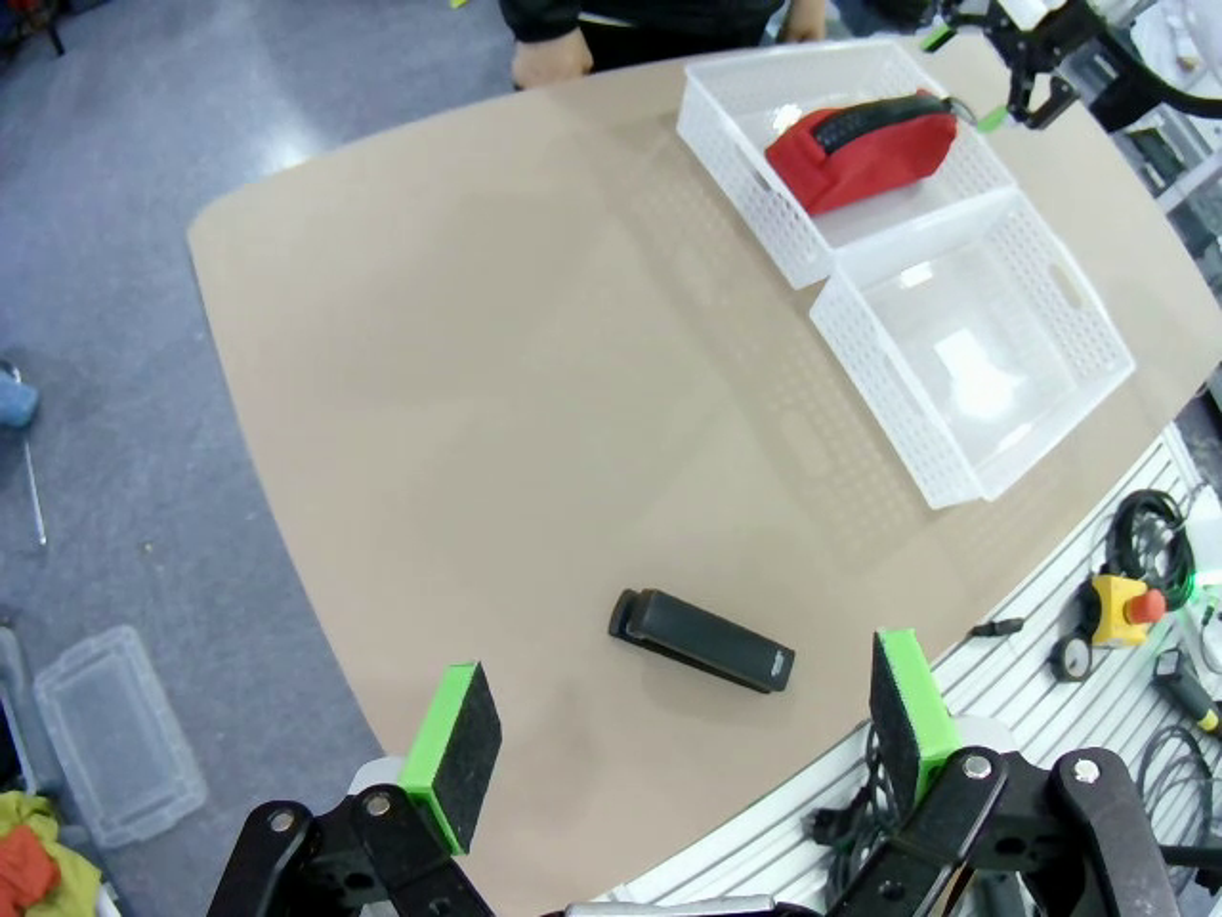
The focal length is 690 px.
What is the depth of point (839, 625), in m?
0.479
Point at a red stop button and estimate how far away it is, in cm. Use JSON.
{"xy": [1135, 608], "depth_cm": 61.5}
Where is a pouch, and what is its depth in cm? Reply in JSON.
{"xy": [860, 151], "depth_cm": 52.0}
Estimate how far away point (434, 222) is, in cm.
51.1
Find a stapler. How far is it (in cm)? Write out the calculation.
Location: (701, 640)
Endpoints: (614, 605), (789, 672)
Apparent size = √((789 − 614)² + (672 − 605)²) = 187 px
Physical size ≈ 12.2 cm
Depth = focal length × physical size ÷ apparent size = 690 × 12.2 ÷ 187 = 45.0 cm
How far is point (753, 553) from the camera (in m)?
0.483
